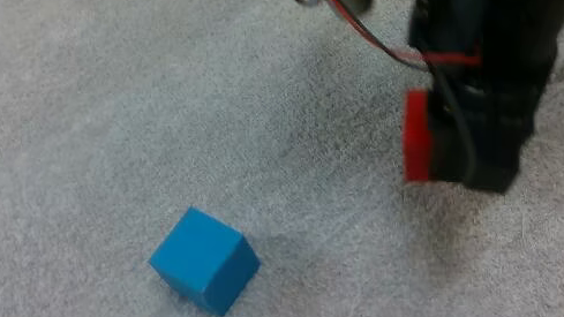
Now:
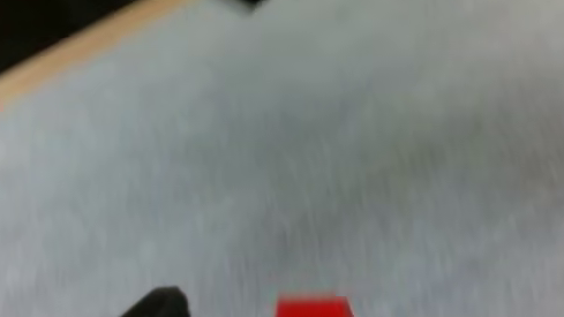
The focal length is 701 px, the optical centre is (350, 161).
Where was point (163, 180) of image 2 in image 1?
[26, 3]
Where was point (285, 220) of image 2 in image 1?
[165, 39]
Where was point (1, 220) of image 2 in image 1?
out of view
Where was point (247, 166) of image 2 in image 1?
out of view
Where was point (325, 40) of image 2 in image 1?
out of view
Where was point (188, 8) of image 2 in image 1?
out of view
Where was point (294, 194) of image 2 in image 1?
[174, 11]
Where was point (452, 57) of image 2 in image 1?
out of view
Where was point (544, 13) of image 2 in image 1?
out of view
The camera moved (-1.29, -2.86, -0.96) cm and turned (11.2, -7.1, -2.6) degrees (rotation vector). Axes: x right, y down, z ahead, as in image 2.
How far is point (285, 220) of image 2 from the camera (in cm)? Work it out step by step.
Match in image 1: (165, 39)
Lens distortion: small
Corrected for the turn = (165, 39) rotated by (-11.2, 7.1, 2.6) degrees = (260, 173)
Parallax in y = 173 − 220 = -47 px
Pixels from centre = 173 − 161 = 12 px
Depth = (focal length × move down − pixels from centre × move ahead) ÷ parallax = (701 × (-2.86) − 12 × (-0.96)) ÷ (-47) = (-2004.86 − (-11.52)) ÷ (-47) = -1993.34 ÷ (-47) = 42.4 cm
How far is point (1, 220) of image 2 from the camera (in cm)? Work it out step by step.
Match in image 1: out of view, so can't triangulate
Depth ≈ 46.3 cm
